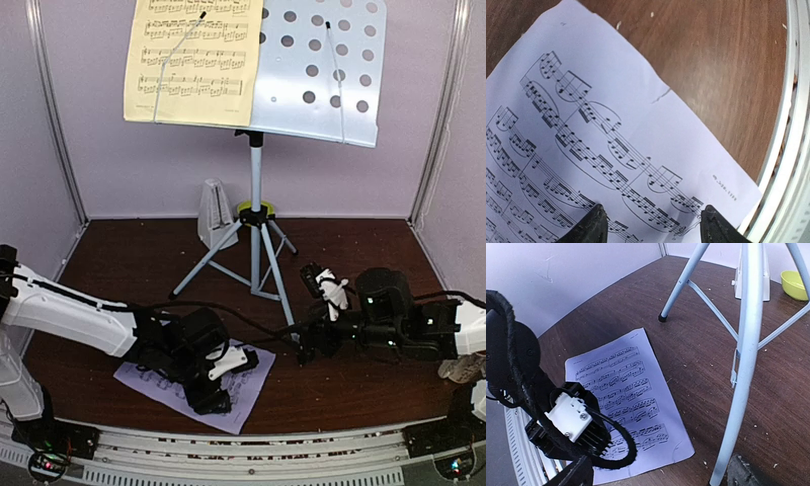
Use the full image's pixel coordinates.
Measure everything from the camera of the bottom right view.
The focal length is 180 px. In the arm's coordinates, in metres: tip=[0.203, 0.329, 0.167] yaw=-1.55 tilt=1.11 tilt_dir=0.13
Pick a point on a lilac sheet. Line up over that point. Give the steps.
Lilac sheet: pixel (638, 381)
Where the gripper would land: (686, 481)
Offset right in the picture ~ -0.071 m
Offset up in the picture ~ 0.175 m
Picture right, in the arm's axes = (cos(yaw), sin(yaw)) = (cos(-1.55), sin(-1.55)) = (0.021, -1.000)
Picture up, in the arm's axes = (-sin(yaw), cos(yaw)) = (1.000, 0.021)
Move = offset right * picture right + offset up * picture up = -0.071 * (0.021, -1.000) + 0.175 * (1.000, 0.021) = (0.174, 0.075) m
Goal = tip + move = (0.203, 0.329) + (0.174, 0.075) = (0.377, 0.404) m
Length of the move = sqrt(0.174**2 + 0.075**2) = 0.189 m
Lined up before moving (within 0.02 m)? 0.189 >= 0.02, so no
